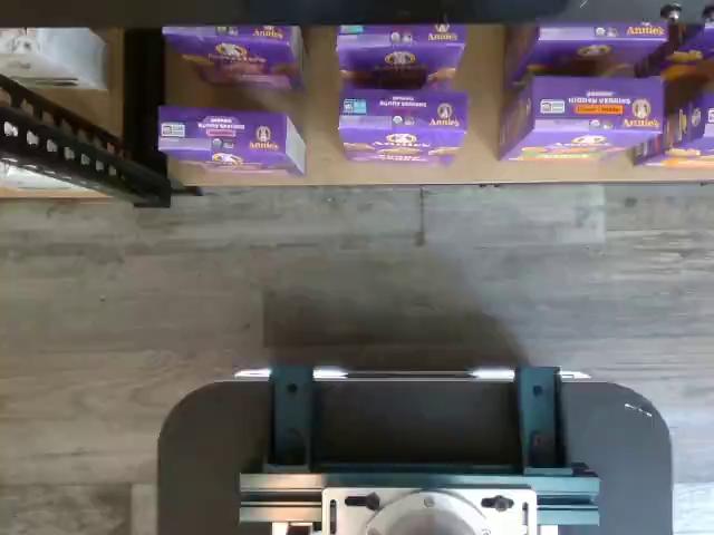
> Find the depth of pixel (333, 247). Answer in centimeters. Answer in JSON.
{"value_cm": 101}
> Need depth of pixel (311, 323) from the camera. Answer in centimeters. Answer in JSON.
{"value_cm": 101}
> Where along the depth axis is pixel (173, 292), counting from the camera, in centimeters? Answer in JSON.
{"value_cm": 102}
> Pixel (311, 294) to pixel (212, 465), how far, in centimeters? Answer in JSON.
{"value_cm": 38}
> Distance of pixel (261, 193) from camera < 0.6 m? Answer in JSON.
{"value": false}
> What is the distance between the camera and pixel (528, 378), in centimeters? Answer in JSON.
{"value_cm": 64}
